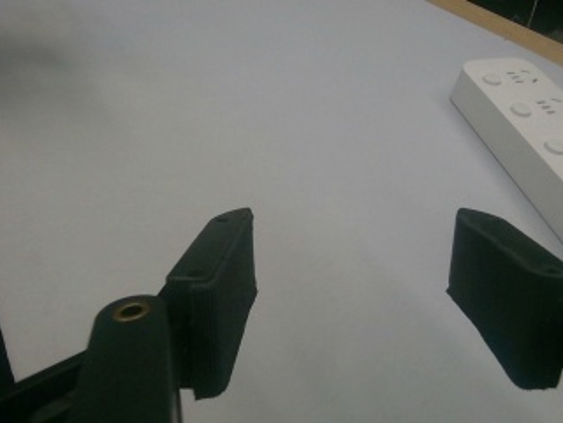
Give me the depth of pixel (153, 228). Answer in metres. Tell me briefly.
In this image, the depth of pixel (153, 228) is roughly 0.24 metres.
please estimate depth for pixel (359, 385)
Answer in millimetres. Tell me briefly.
Pixel (359, 385) appears at a camera distance of 178 millimetres.
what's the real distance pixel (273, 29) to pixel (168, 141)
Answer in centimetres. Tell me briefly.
Pixel (168, 141) lies at a distance from pixel (273, 29) of about 21 centimetres.
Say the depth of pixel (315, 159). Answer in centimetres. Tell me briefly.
From where the picture was taken, pixel (315, 159) is about 28 centimetres away.
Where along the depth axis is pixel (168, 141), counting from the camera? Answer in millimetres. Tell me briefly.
The distance from the camera to pixel (168, 141) is 290 millimetres.
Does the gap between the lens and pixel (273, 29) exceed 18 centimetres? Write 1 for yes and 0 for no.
1
